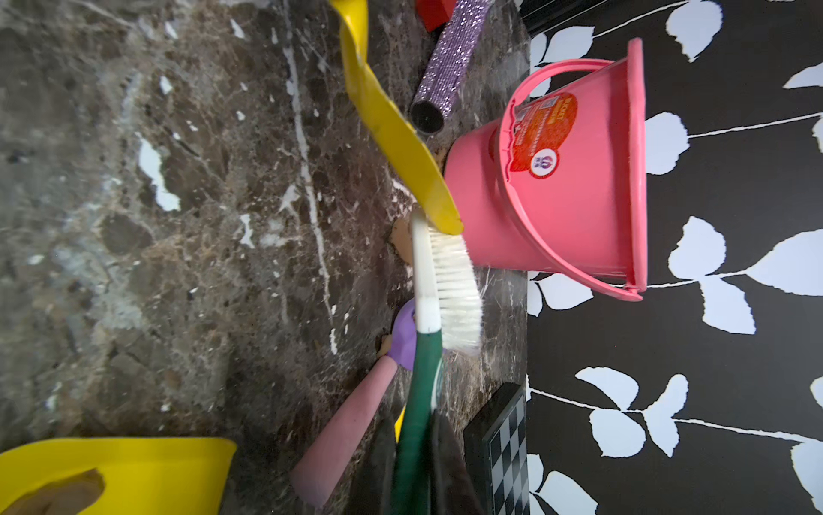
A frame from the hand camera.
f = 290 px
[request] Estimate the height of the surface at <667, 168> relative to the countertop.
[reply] 213 mm
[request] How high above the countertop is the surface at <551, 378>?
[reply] 35 mm
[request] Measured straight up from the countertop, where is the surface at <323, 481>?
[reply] 36 mm
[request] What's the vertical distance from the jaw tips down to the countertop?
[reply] 116 mm
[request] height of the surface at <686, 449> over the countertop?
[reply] 227 mm
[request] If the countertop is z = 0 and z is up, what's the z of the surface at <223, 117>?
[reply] 0 mm
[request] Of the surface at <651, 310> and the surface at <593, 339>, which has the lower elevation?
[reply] The surface at <593, 339>
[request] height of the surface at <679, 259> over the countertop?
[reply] 226 mm
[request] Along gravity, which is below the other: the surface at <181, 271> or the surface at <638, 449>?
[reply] The surface at <181, 271>
